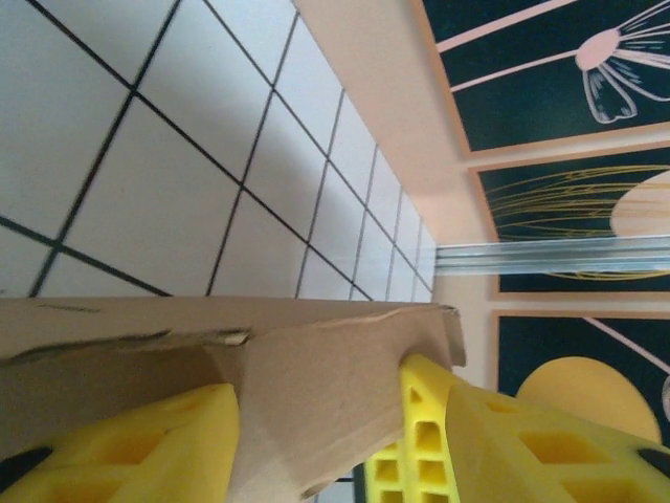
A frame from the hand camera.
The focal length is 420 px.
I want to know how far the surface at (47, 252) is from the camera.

19.4 cm from the camera.

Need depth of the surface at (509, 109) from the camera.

I'd estimate 45.6 cm.

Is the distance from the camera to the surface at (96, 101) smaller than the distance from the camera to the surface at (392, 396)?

nope

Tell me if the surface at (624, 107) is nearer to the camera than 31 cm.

nope

